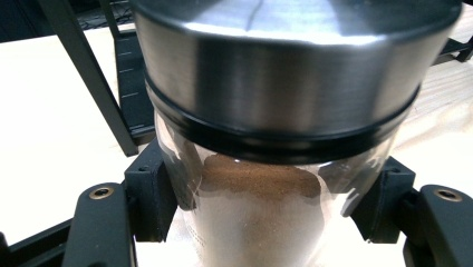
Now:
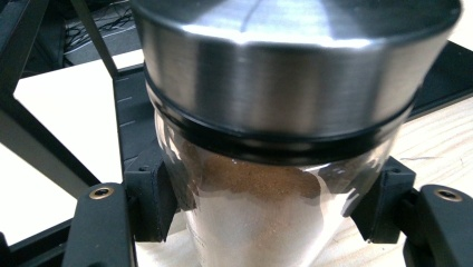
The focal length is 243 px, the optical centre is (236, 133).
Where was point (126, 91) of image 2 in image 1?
[127, 48]
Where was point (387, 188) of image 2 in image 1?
on the gripper
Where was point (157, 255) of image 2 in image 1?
hidden
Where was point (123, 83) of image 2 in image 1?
[124, 43]
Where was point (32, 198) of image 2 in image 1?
[37, 127]
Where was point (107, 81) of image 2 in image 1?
[110, 44]
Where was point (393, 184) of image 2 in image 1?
on the gripper
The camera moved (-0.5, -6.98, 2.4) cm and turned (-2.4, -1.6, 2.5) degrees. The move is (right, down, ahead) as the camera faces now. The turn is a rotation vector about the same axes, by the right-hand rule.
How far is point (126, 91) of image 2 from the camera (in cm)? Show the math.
In image 1: (127, 48)
Lens distortion: small
With the camera's turn undone = (127, 48) rotated by (2.4, 1.6, -2.5) degrees = (130, 42)
Shift in y = 42 - 91 = -49 px
Pixels from centre = 42 - 133 = -91 px
Depth = (focal length · move down - pixels from centre · move ahead) / shift = (243 · (-6.98) - (-91) · 2.4) / (-49) = (-1696.14 - (-218.4)) / (-49) = -1477.74 / (-49) = 30.2 cm
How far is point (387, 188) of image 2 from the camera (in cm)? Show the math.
In image 1: it moves with the camera, so can't triangulate
Depth by eye ≈ 7.3 cm
